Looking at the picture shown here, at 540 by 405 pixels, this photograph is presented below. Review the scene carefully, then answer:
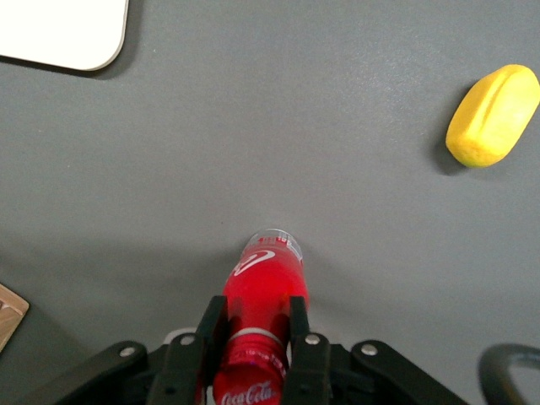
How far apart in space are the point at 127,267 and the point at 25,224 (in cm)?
10.1

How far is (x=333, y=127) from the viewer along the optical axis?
0.918 ft

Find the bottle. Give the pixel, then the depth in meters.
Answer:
(268,273), 0.179 meters

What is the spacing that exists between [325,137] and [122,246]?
0.206m

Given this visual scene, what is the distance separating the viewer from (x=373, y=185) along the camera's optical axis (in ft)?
0.934

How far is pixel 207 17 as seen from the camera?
27.1cm

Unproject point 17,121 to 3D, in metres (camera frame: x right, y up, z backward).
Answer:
(-0.227, 0.072, -0.284)

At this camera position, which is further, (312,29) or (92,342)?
(92,342)

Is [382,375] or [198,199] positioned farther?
[198,199]

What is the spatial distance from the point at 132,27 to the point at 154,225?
0.562 feet

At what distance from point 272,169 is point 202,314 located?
0.149 m

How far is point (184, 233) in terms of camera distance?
0.292m

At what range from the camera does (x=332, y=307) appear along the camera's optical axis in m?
0.298

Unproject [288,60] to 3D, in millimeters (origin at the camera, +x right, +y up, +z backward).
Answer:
(13, 121, -274)

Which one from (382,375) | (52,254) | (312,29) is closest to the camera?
(382,375)

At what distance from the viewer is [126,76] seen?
278 mm

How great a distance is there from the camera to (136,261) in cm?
29.6

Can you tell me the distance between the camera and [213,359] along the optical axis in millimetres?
118
